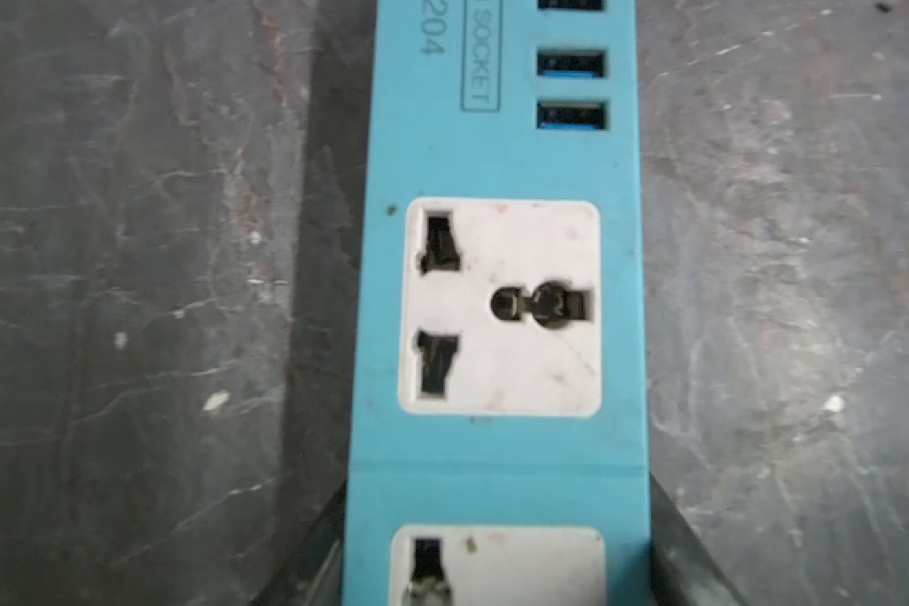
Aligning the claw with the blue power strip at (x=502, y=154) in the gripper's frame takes 0.1cm to the right and 6.8cm up.
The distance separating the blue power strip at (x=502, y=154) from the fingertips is 6.8cm.
